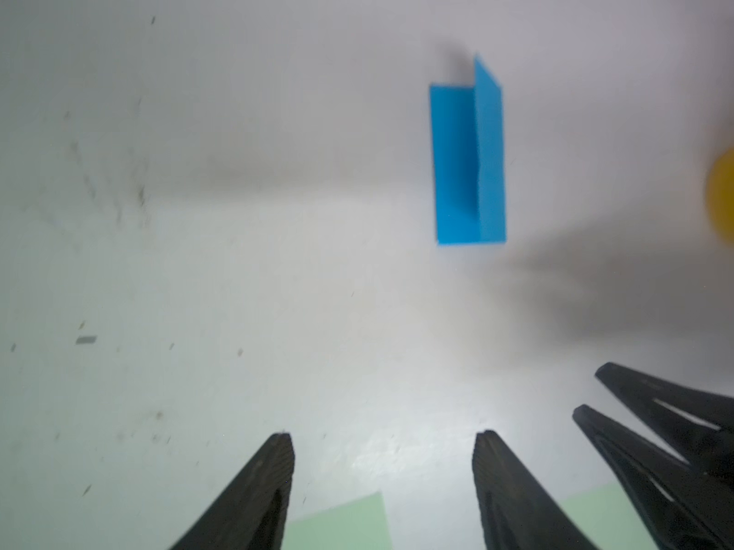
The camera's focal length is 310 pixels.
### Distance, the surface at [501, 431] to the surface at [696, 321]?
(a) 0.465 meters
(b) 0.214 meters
(b) 0.214 meters

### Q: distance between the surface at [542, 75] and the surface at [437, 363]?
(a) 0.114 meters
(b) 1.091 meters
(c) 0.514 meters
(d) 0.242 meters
(d) 0.242 meters

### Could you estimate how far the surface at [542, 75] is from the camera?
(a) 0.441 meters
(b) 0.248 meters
(b) 0.248 meters

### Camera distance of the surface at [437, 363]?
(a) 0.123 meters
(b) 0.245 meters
(b) 0.245 meters

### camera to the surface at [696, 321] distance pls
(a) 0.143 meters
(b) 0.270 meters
(b) 0.270 meters

